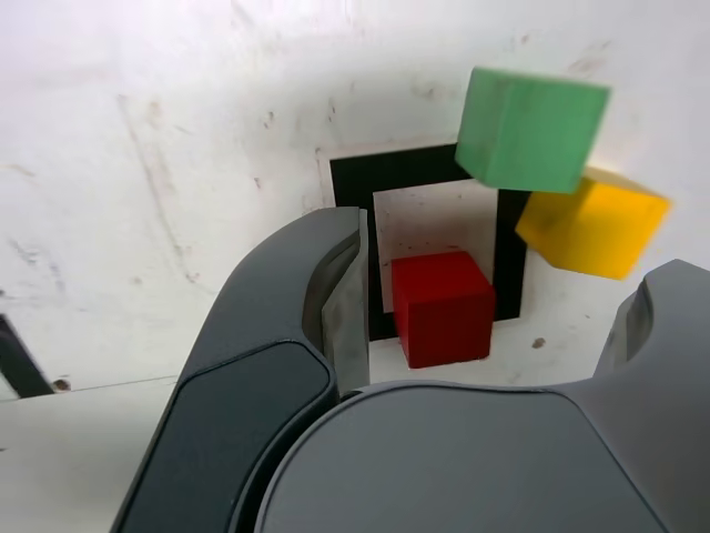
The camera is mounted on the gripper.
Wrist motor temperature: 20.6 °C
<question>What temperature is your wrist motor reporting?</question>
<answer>20.6 °C</answer>
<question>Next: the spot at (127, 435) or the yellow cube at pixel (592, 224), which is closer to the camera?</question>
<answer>The yellow cube at pixel (592, 224)</answer>
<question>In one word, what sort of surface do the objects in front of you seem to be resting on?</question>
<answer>Tabletop</answer>
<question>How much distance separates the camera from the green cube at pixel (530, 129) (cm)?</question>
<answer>Approximately 14.8 cm</answer>
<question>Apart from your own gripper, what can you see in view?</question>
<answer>Three coloured cubes and black markings</answer>
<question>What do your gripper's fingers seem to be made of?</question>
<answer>They seem to be made mostly of grey plastic or coated metal.</answer>
